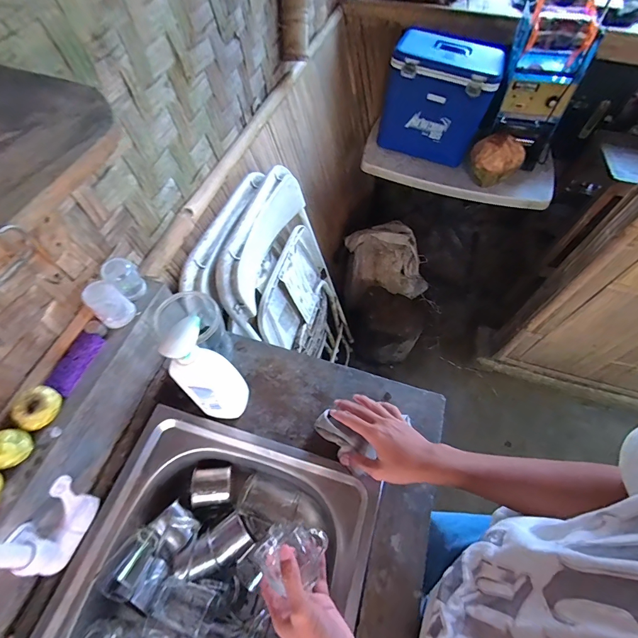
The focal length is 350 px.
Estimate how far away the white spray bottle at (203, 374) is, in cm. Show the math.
Edges: (171, 329), (238, 418)
Real size ≈ 16.5 cm
Apparent size = √((238 - 171)² + (418 - 329)²) = 111 px
Depth = focal length × real size / apparent size = 350 × 16.5 / 111 = 52.0 cm
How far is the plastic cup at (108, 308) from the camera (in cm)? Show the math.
Edges: (88, 284), (128, 323)
Real size ≈ 8.9 cm
Apparent size = √((128 - 88)² + (323 - 284)²) = 56 px
Depth = focal length × real size / apparent size = 350 × 8.9 / 56 = 55.6 cm
